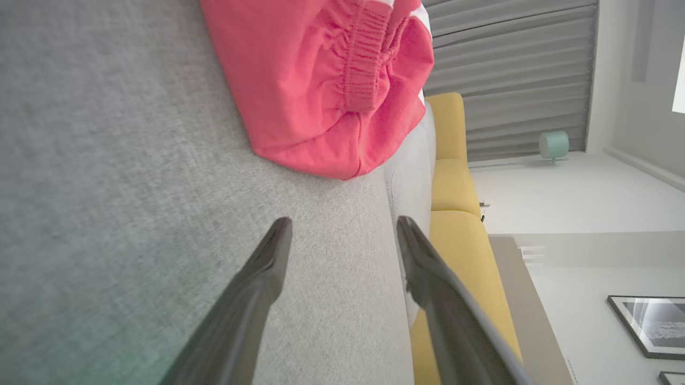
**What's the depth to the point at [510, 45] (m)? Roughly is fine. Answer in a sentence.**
I'd estimate 2.86 m.

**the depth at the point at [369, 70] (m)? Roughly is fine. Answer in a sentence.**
That's 0.14 m.

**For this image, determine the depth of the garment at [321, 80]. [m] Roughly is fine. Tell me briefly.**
0.14 m or so.

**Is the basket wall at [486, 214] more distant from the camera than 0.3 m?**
I'd need a view that shows the basket wall, and this one doesn't.

